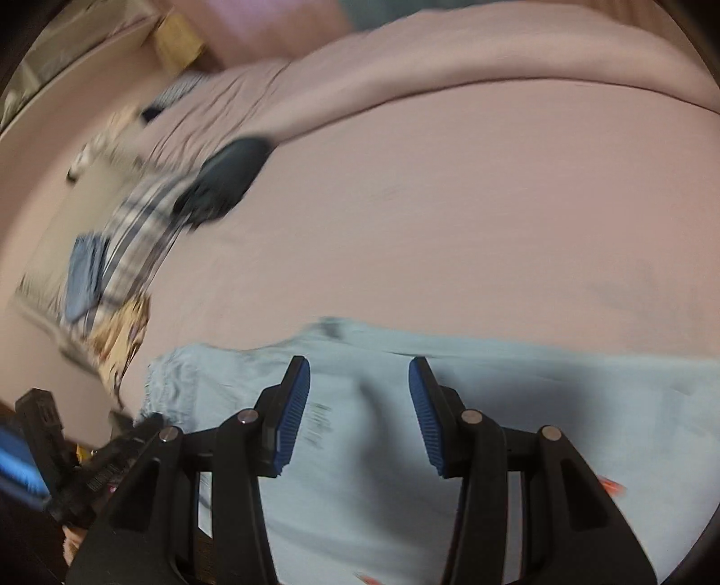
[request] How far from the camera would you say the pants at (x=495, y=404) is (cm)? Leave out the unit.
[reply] 14.1
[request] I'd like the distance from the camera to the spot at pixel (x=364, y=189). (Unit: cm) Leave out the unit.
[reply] 32.9
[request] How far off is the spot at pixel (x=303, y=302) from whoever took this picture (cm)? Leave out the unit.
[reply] 27.0
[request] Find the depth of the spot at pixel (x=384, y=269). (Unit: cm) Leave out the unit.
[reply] 24.5
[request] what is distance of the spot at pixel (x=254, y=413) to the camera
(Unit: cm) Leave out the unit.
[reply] 7.6
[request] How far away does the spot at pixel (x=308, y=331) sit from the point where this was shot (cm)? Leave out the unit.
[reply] 24.1
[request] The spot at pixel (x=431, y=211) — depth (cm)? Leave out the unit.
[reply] 25.6
